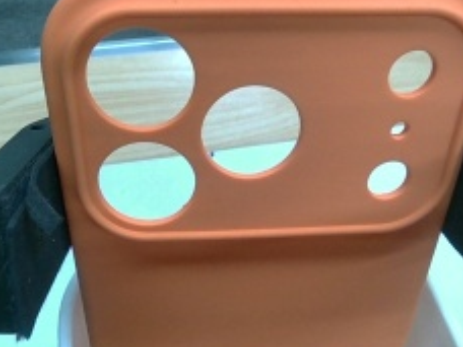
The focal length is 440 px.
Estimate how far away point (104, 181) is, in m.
0.243
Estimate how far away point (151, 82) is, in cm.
30.1
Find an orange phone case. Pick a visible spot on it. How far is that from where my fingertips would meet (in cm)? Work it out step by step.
Where the fingertips would meet: pixel (248, 139), depth ≈ 11.2 cm
Orange phone case: pixel (265, 285), depth ≈ 9.1 cm
Ahead = object depth - fingertip depth = 9.1 - 11.2 = -2.1 cm
Right of the fingertips ≈ 0.2 cm
Down from the fingertips ≈ 3.0 cm
Straight-line distance = √(ahead² + right² + down²) = √((-2.1)² + 0.2² + 3.0²) = 3.7 cm
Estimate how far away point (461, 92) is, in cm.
7.6
